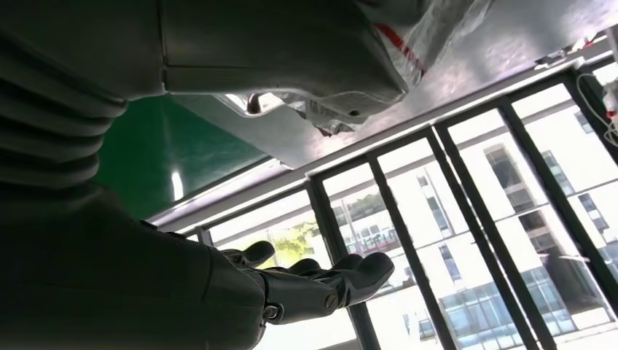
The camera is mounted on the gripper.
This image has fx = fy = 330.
measured depth of the spot at 527,305 (centimetres): 216
measured depth of the spot at 409,259 (centimetres): 251
measured depth of the spot at 608,188 (centimetres): 215
measured depth of the spot at 576,284 (centimetres): 210
measured depth of the spot at 515,261 (centimetres): 226
measured depth of the spot at 479,322 (centimetres): 223
distance from camera to the spot at 533,321 (centimetres): 212
